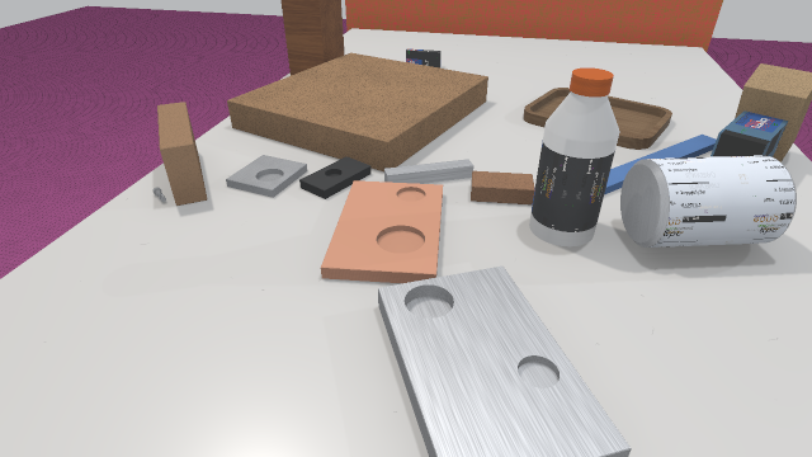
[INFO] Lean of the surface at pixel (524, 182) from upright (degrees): 90
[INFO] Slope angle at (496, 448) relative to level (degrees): 0
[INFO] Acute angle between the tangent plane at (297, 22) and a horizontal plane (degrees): 90
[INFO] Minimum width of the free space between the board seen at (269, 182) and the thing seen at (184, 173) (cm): 2.1
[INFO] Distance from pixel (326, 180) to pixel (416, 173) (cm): 9.2
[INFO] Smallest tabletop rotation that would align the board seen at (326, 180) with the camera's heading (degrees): 38
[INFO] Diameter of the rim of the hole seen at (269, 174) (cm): 2.9
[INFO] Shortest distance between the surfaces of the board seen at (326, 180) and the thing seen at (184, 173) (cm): 9.1
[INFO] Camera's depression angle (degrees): 34
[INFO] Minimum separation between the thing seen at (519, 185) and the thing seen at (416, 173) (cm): 1.6
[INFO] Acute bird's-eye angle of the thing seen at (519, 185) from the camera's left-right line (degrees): 7
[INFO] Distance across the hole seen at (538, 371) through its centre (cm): 2.5
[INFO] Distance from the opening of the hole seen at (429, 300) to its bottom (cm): 1.1
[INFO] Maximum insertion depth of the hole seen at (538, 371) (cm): 0.6
